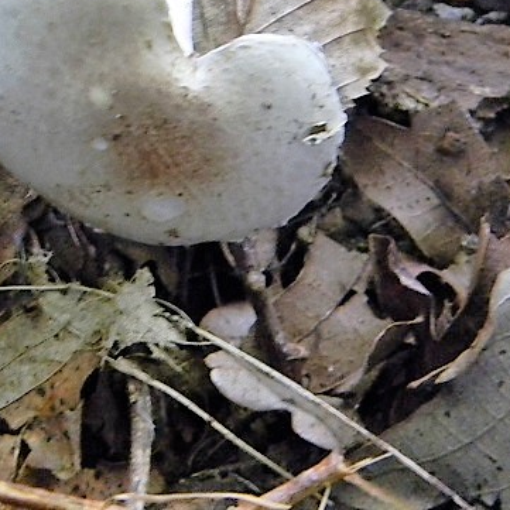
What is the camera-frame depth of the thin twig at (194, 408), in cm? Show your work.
Edge pixels: (110, 358), (292, 476)
Physical span across the view: about 3.5 cm
Apparent span = sqrt((292 - 110)^2 + (476 - 358)^2) = 217 px
Focal length: about 2700 px
Distance from the camera = focal length * physical span / apparent span = 2700 * 3.5 / 217 = 43.5 cm
